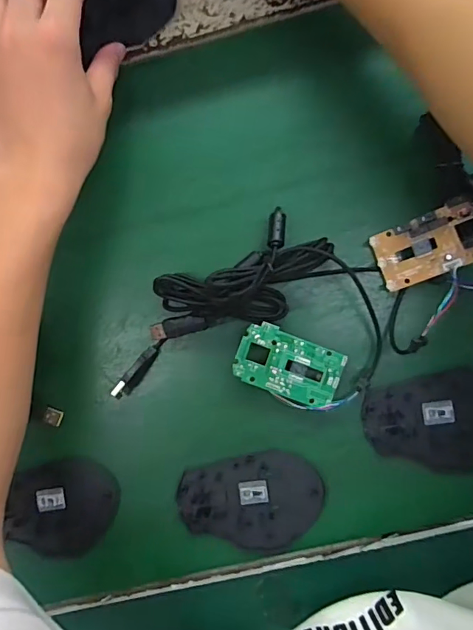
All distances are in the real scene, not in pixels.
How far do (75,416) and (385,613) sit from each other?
257mm

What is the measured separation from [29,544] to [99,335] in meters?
0.178

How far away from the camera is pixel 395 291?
0.353 m

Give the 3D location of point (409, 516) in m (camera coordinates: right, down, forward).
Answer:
(0.131, 0.154, 0.357)

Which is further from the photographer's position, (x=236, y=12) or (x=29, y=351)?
(x=236, y=12)

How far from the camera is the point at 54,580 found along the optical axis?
0.369 m

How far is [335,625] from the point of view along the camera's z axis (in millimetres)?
305

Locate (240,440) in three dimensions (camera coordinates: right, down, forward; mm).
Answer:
(3, 97, 360)

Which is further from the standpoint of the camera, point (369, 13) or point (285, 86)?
point (285, 86)

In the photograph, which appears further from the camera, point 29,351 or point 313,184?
point 313,184

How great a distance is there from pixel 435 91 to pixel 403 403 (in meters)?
0.212

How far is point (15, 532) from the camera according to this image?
0.363 meters

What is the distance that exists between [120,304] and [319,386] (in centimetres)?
16.7

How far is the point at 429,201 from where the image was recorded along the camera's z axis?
1.131ft

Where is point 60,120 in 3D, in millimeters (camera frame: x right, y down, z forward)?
(-111, -122, 291)

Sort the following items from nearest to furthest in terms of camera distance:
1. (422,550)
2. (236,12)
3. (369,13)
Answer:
1. (369,13)
2. (422,550)
3. (236,12)

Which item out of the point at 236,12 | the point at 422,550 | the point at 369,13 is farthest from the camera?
the point at 236,12

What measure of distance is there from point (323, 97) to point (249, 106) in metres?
0.058

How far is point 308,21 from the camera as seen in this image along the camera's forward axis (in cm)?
36.5

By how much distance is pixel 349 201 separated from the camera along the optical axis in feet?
1.173

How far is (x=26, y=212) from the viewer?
285mm

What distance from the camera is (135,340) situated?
1.203 ft

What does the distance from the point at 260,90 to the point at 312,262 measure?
0.138m
